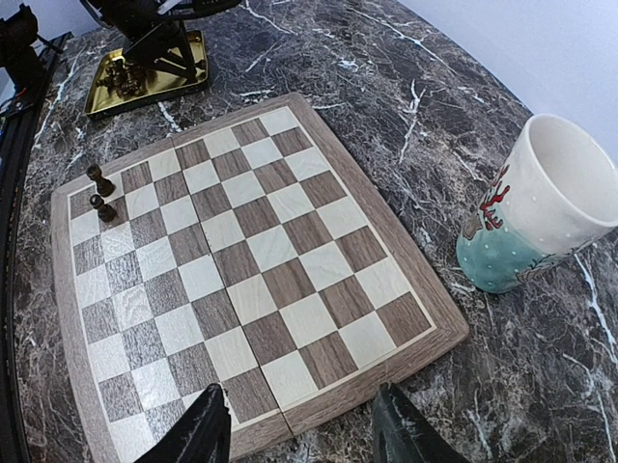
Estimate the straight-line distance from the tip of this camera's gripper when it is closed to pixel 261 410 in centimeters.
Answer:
11.7

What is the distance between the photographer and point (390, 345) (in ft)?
0.688

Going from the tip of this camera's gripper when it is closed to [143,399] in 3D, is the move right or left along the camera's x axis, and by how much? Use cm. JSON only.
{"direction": "left", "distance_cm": 10.7}

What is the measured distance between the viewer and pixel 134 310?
0.724 feet

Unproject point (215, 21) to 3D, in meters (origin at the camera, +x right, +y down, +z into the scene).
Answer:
(-0.151, -0.377, 0.497)

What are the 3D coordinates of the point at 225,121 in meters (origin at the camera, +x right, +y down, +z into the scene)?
(-0.075, -0.112, 0.315)

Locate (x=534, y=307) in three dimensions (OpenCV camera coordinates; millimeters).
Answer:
(219, 70, 251)

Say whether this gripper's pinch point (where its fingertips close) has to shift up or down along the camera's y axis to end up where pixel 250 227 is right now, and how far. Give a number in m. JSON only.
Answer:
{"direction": "up", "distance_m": 0.056}

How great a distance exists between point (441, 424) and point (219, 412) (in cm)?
20.1

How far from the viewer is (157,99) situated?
0.375 m

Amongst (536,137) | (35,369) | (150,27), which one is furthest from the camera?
(150,27)

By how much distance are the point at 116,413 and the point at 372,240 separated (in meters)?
0.228

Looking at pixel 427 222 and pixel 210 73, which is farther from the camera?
pixel 210 73

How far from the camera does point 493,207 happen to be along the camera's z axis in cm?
20.6

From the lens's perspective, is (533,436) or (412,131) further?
(412,131)

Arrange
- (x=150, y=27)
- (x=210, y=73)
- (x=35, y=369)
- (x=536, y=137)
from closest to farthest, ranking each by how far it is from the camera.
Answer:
(x=536, y=137) → (x=35, y=369) → (x=150, y=27) → (x=210, y=73)

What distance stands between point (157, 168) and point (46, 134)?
24.3cm

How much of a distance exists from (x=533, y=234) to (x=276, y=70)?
367 millimetres

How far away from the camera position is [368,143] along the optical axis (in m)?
0.342

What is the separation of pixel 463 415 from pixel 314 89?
1.258ft

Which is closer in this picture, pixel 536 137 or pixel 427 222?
pixel 536 137

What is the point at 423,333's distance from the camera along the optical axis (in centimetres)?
21.3

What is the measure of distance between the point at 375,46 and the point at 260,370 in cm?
47.7

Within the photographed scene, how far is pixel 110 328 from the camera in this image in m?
0.212

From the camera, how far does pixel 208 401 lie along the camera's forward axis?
79mm

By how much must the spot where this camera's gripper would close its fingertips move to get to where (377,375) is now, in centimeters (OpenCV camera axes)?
(5.0, 4.2, 10.6)

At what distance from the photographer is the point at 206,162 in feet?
0.946
